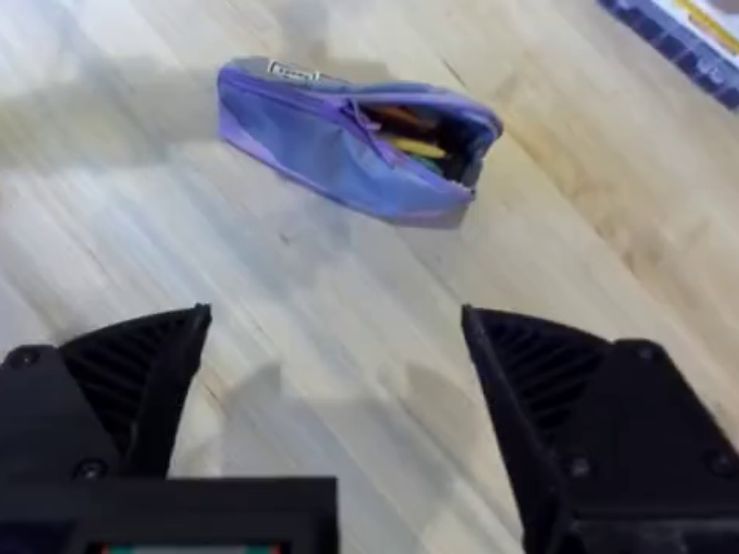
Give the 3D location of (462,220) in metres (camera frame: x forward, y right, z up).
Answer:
(0.488, 0.079, 0.048)

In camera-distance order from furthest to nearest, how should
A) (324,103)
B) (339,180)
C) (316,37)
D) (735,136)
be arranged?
(735,136), (316,37), (339,180), (324,103)

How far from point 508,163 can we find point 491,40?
0.380 feet

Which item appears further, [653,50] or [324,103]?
[653,50]

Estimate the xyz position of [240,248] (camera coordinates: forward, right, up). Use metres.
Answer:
(0.460, -0.107, 0.024)

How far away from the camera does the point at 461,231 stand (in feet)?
1.59

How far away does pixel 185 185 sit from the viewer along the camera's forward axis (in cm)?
46.0

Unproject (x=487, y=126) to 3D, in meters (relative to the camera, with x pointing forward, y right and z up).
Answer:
(0.415, 0.085, 0.109)

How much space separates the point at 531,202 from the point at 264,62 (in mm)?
253

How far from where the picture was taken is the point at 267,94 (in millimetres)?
392

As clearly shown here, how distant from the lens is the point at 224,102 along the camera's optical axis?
1.426ft

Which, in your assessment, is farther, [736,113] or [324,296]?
[736,113]

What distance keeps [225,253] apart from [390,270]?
0.14 m

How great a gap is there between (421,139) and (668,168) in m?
0.24

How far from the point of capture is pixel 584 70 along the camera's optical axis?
0.52 metres

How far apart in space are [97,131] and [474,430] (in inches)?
15.69

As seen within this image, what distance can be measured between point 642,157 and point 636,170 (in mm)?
13

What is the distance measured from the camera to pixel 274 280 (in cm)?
46.0

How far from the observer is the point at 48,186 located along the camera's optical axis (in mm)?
445

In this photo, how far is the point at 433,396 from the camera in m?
0.47

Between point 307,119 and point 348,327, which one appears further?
point 348,327

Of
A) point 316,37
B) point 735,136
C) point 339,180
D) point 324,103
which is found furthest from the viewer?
point 735,136

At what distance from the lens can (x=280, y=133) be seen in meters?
0.41
